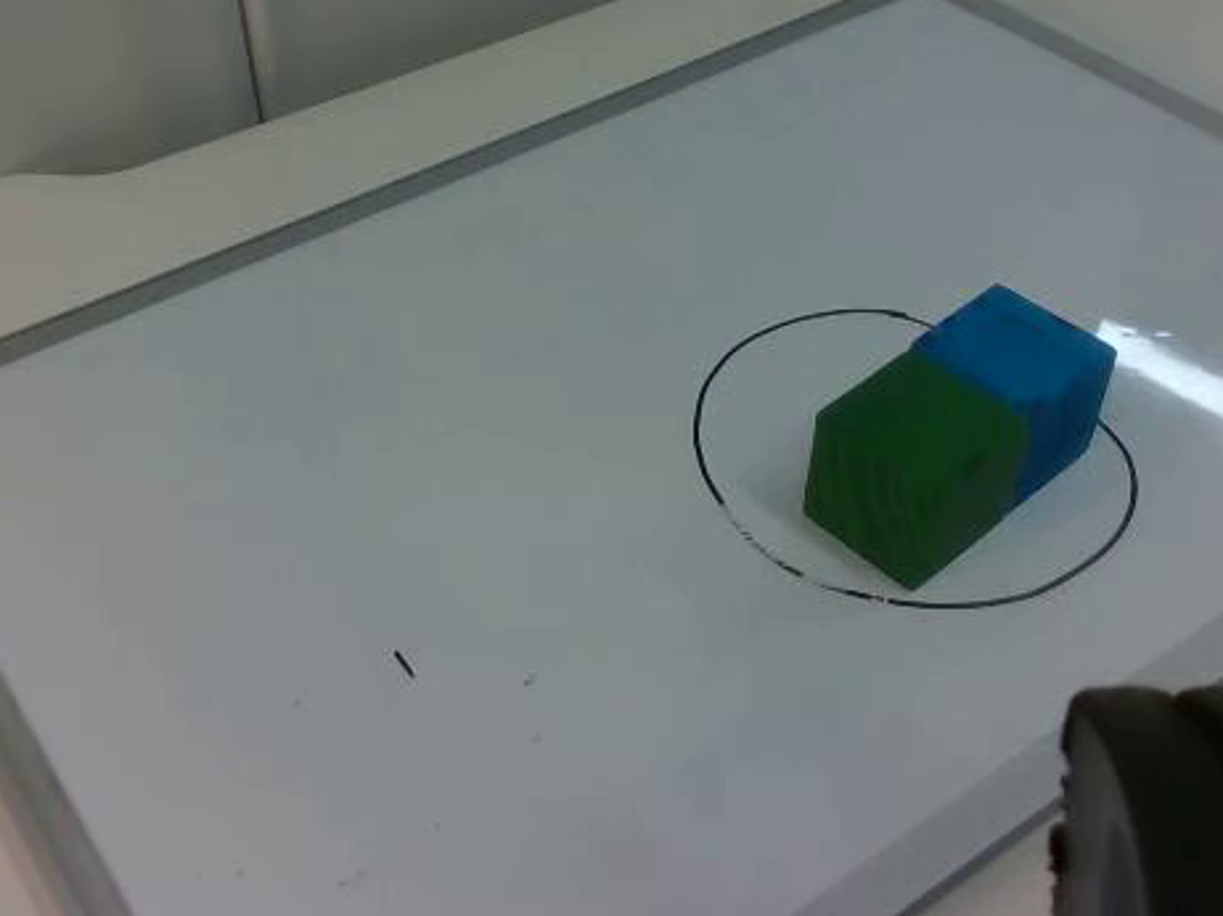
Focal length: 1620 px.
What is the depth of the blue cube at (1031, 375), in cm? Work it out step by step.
Actual size ≈ 6.3 cm
Edge pixels: (977, 298), (1083, 449)
Size in pixels = √((1083 - 977)² + (449 - 298)²) = 184 px
Distance = focal length · actual size / size in pixels = 1620 · 6.3 / 184 = 55.5 cm
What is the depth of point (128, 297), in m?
0.66
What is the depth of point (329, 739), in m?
0.49
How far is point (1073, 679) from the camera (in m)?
0.50
